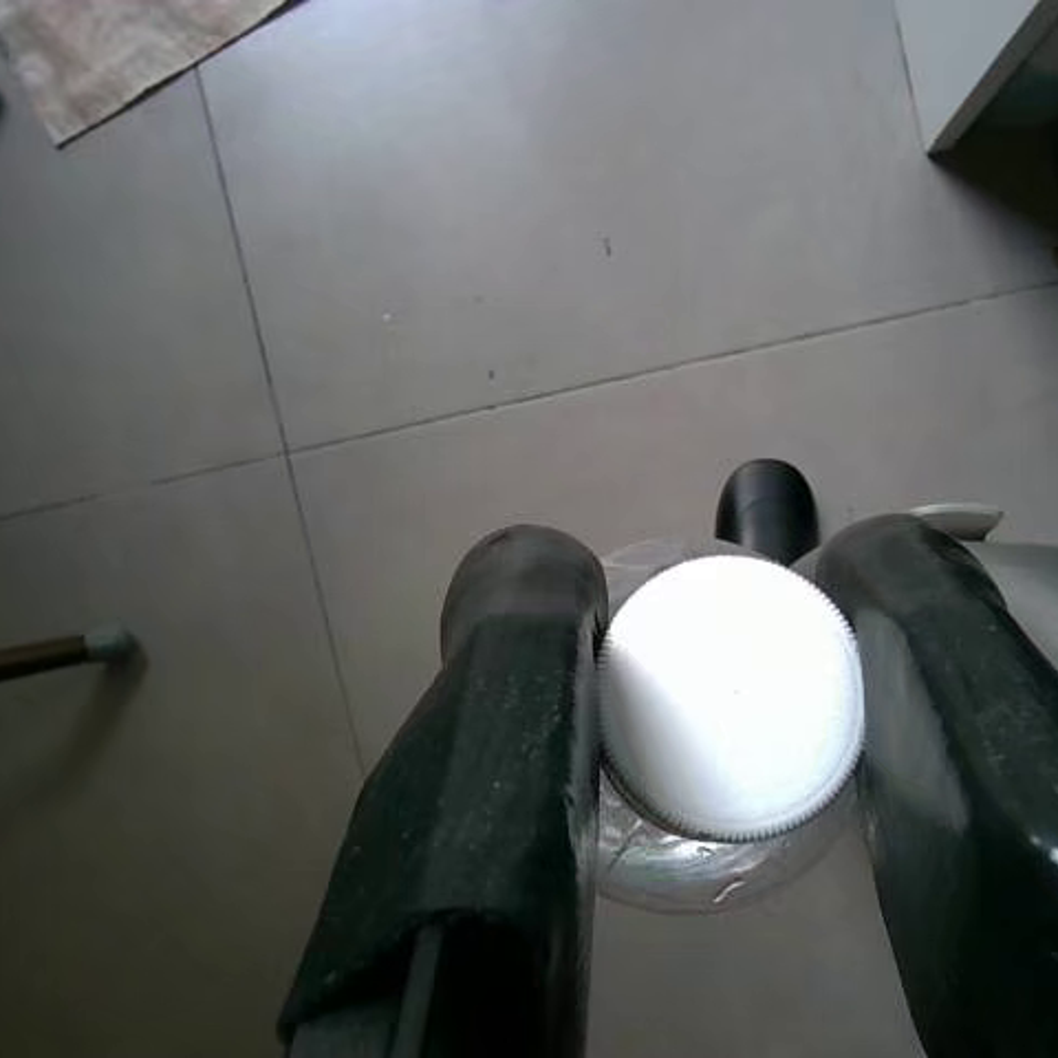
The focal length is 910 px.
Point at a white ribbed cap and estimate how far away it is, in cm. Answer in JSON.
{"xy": [730, 671], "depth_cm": 8.6}
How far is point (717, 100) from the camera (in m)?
0.619
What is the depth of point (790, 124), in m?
0.617
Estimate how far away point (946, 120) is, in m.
0.562
